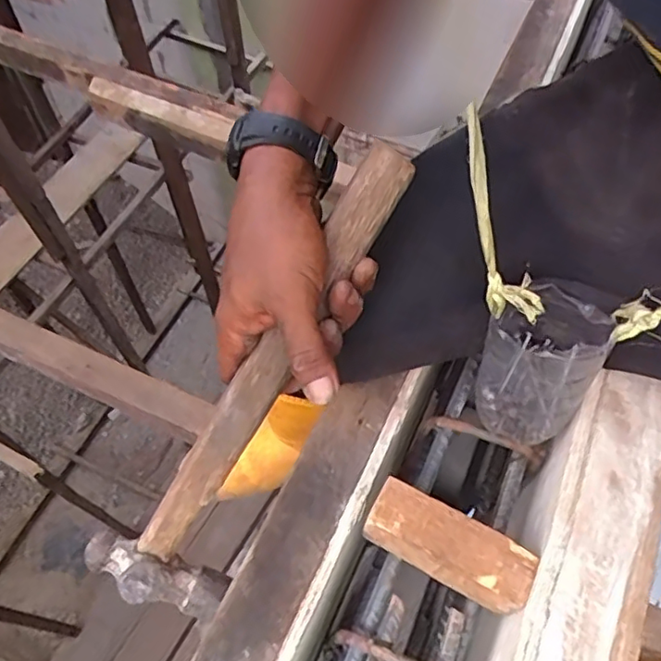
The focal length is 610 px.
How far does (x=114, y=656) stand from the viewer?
1544 mm

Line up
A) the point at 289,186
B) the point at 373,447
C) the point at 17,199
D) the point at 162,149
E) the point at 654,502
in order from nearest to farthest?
the point at 289,186, the point at 654,502, the point at 373,447, the point at 17,199, the point at 162,149

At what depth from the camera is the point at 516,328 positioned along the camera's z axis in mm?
420

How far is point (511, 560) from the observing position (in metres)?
0.365

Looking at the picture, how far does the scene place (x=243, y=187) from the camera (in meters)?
0.344

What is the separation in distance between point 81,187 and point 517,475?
8.203 feet

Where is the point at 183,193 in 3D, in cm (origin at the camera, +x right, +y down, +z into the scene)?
(-61.3, -57.0, 255.0)

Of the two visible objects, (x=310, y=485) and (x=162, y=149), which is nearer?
(x=310, y=485)

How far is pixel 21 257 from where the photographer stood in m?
2.483

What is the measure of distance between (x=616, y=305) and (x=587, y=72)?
0.148 metres

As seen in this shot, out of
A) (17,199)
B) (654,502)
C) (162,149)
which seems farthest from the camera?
(162,149)

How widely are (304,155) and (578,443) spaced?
0.249 m

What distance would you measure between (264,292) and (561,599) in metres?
0.239

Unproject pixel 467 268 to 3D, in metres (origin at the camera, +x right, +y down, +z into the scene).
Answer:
(0.086, -0.039, 0.384)

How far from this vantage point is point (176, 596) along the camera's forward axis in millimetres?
398

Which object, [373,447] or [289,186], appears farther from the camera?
[373,447]

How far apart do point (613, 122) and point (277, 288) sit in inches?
8.91

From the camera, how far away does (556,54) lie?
2.099 ft

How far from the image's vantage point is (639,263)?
1.183 feet

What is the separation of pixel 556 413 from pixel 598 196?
14.3cm

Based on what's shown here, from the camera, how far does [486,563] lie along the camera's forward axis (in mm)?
362

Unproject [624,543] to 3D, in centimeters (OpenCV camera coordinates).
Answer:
(17.2, 12.5, 35.8)

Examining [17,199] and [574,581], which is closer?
[574,581]
